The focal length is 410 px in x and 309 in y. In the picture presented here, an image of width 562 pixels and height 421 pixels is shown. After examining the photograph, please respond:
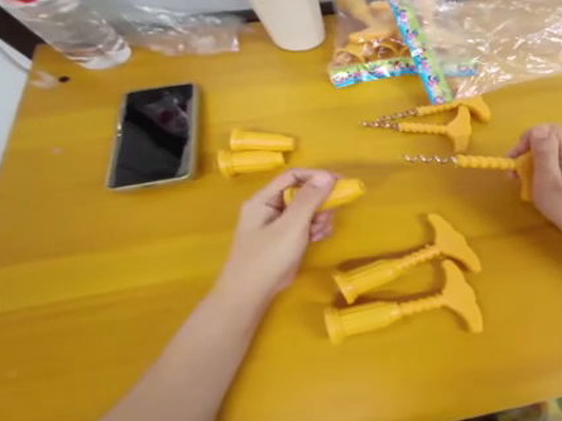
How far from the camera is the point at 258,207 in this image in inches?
12.78

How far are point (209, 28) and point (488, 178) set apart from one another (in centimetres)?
41.4

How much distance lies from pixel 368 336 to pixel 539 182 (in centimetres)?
20.1

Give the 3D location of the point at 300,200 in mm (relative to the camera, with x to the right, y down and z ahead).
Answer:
(15, -10, 309)

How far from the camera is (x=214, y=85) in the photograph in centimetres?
52.8

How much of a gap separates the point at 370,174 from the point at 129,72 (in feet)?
1.09

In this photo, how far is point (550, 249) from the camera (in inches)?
12.28

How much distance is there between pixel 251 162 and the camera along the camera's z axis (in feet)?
1.38

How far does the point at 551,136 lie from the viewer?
25.1 cm

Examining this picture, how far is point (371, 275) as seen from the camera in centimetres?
33.1

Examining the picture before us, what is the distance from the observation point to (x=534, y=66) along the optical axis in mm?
374

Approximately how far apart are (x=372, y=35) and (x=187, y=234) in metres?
0.32

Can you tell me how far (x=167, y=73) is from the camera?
546 mm

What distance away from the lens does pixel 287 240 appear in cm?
31.1

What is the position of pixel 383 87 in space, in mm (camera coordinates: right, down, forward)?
(111, -188, 457)

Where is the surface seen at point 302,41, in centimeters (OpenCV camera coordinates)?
(2.3, -25.6, 47.9)
